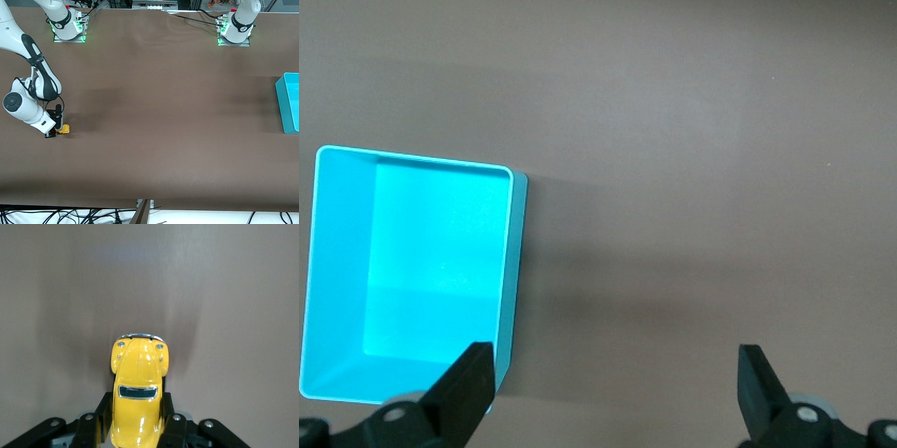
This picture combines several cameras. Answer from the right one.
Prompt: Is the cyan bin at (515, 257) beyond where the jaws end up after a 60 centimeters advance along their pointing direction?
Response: no

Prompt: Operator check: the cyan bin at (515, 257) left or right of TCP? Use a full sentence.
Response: In this image, the cyan bin at (515, 257) sits on the gripper's left.

